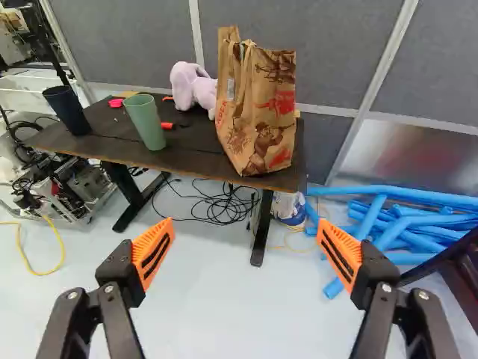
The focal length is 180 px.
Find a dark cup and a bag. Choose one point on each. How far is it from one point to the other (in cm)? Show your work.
Dark cup: at (62, 99), depth ≈ 61.2 cm
Bag: at (256, 125), depth ≈ 43.2 cm
Gap across the image ≈ 70.3 cm
Depth gap = 61.2 - 43.2 = 18.0 cm
Total distance = sqrt(gap across the image^2 + depth gap^2) = sqrt(70.3^2 + 18.0^2) = 72.6 cm
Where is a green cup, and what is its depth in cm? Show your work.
Position in the image: (140, 106)
Opposite edges: (136, 127), (158, 116)
Apparent span = sqrt((158 - 136)^2 + (127 - 116)^2) = 25 px
True span ≈ 7.7 cm
Distance from the camera = focal length * true span / apparent span = 180 * 7.7 / 25 = 55.4 cm
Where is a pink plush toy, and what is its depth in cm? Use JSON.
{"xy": [193, 85], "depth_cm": 79.3}
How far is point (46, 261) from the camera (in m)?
0.961
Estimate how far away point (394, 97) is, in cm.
85.1
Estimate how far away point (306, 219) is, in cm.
116.8
